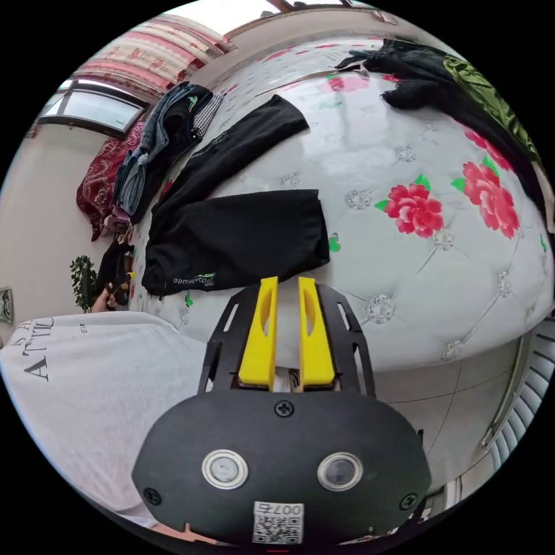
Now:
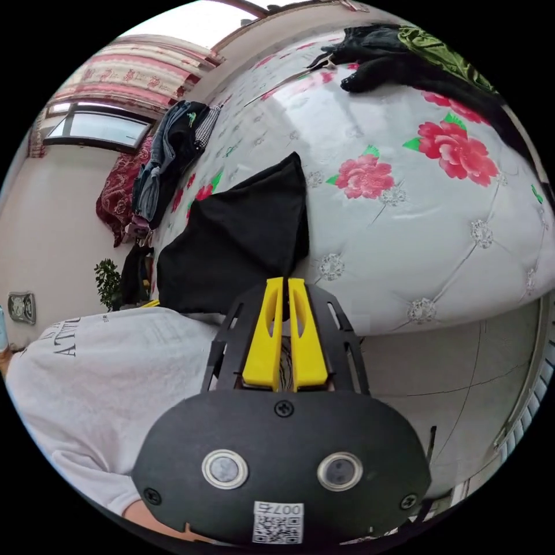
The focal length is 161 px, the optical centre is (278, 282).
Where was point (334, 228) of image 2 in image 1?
[384, 264]
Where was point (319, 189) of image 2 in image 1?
[366, 213]
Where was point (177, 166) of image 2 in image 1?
[168, 154]
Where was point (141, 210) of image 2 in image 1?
[123, 202]
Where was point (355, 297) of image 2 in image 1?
[401, 340]
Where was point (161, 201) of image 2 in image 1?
[145, 193]
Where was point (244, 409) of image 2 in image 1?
on the gripper
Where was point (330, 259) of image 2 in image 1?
[380, 299]
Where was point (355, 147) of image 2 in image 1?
[403, 172]
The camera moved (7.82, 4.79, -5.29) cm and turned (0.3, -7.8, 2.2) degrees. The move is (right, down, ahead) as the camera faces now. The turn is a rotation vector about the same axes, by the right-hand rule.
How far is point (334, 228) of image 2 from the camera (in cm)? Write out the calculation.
Same point in image 1: (384, 264)
Lens distortion: too large to triangulate
Depth ≈ 21.1 cm
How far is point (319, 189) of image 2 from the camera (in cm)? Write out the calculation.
Same point in image 1: (366, 213)
Lens distortion: too large to triangulate
Depth ≈ 22.9 cm
